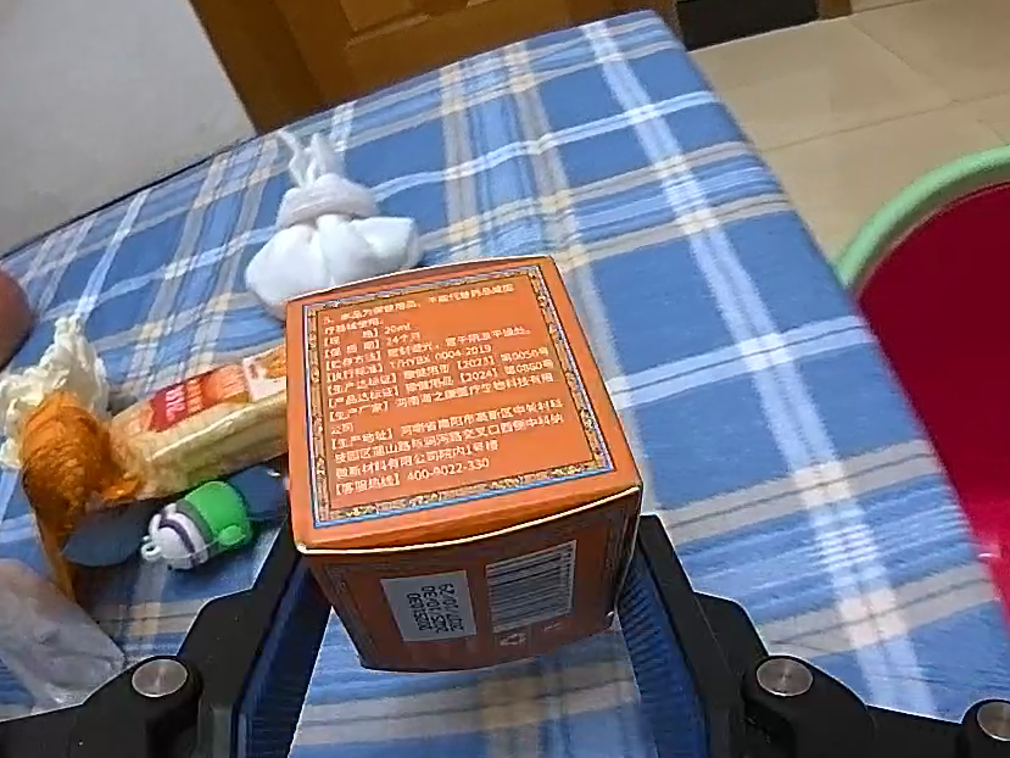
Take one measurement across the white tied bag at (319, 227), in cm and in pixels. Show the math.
Physical size ≈ 5.8 cm
Opposite edges: (255, 294), (360, 185)
Apparent size = sqrt((360 - 255)^2 + (294 - 185)^2) = 151 px
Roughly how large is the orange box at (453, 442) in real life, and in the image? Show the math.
Physical size ≈ 6.3 cm
Opposite edges: (419, 271), (497, 662)
Apparent size = sqrt((497 - 419)^2 + (662 - 271)^2) = 399 px
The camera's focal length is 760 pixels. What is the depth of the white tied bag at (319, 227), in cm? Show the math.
Distance from the camera = focal length * physical size / apparent size = 760 * 5.8 / 151 = 29.2 cm
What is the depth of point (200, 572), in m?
0.214
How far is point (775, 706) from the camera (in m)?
0.069
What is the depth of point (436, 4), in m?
1.677
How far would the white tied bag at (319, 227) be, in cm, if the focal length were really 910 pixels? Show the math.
Distance from the camera = focal length * physical size / apparent size = 910 * 5.8 / 151 = 35.0 cm
